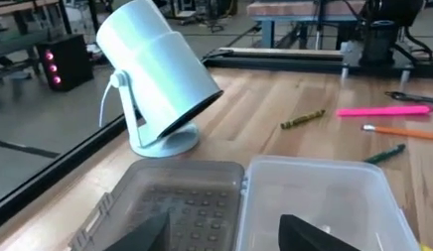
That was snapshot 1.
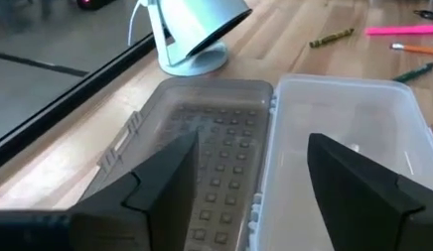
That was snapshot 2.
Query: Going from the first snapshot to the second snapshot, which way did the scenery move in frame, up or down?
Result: up
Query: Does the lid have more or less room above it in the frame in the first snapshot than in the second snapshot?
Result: more
